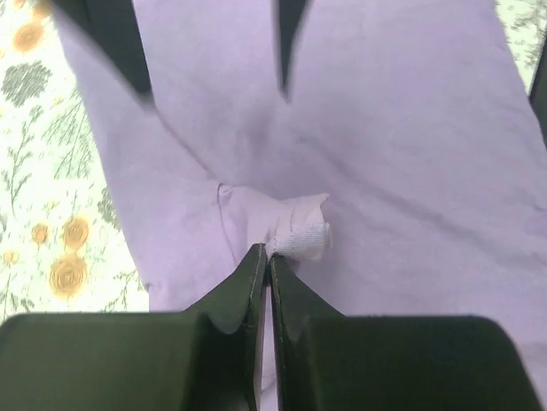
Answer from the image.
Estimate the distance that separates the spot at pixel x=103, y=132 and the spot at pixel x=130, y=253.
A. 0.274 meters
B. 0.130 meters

B

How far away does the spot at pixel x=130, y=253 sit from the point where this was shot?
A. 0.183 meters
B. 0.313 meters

B

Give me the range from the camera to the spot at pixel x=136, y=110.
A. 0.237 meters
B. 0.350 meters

B

